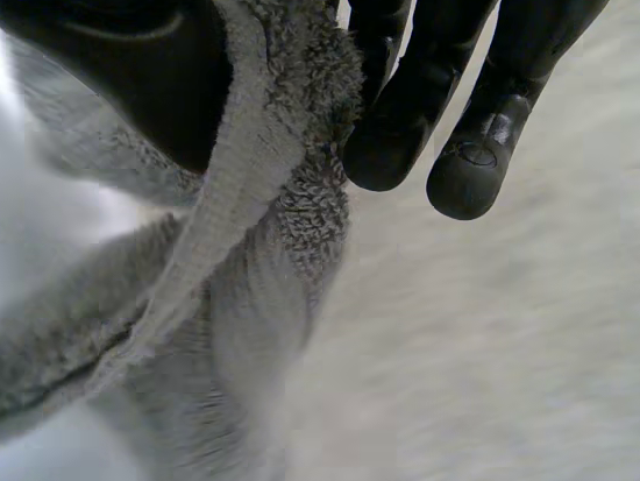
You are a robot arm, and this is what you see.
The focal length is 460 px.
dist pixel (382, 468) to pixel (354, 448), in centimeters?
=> 3.5 cm.
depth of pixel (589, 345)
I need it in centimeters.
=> 46.3 cm.
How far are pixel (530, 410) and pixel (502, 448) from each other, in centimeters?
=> 4.7 cm.
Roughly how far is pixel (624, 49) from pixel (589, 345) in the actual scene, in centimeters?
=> 34.3 cm.
